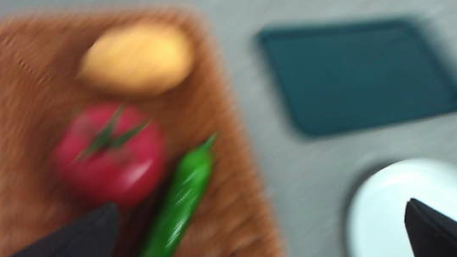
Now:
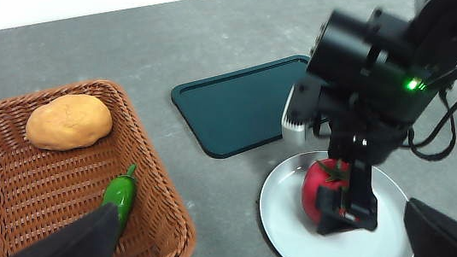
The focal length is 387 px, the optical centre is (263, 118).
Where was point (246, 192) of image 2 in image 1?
[331, 192]
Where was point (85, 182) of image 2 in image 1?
hidden
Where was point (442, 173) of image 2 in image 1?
out of view
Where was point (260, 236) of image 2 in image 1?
out of view
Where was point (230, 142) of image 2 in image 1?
[319, 120]
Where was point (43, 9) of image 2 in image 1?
out of view
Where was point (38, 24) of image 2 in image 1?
out of view
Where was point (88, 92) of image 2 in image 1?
[166, 24]
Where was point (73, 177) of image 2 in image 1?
hidden
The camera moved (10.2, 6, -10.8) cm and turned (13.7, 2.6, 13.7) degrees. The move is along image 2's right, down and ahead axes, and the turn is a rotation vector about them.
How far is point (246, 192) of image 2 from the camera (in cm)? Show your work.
Same point in image 1: (331, 192)
Lens distortion: small
With the camera's turn undone = (331, 192) rotated by (-13.7, -2.6, -13.7) degrees = (345, 275)
Disparity in x = 345 - 246 = 99 px
Pixels from centre = 345 - 263 = 82 px
Depth = (focal length * move right - pixels from centre * move ahead) / disparity = (387 * 10.2 - 82 * (-10.8)) / 99 = (3947.4 - (-885.6)) / 99 = 4833 / 99 = 48.8 cm
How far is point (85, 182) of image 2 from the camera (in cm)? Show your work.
Same point in image 1: hidden, so can't triangulate
Depth by eye ≈ 46.1 cm
